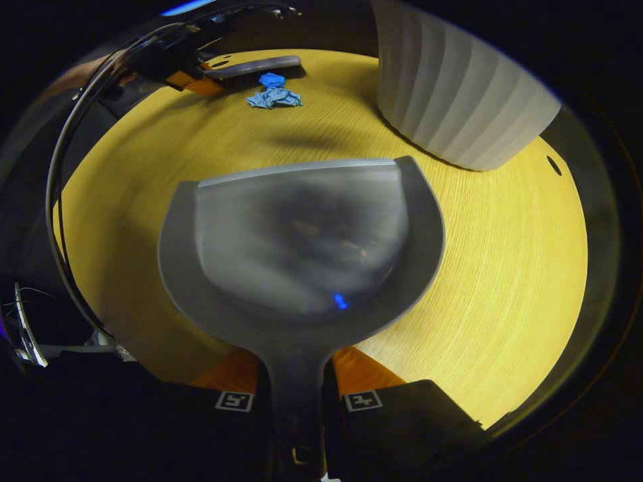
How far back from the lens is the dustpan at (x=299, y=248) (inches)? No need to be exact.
~6 inches
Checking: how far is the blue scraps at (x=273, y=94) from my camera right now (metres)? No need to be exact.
~0.19 metres
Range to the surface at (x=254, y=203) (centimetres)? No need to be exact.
~16 centimetres
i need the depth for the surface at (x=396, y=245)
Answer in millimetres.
~150 millimetres
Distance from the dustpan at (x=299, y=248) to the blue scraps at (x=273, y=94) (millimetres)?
~209 millimetres
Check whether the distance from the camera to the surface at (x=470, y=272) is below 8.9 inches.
Yes
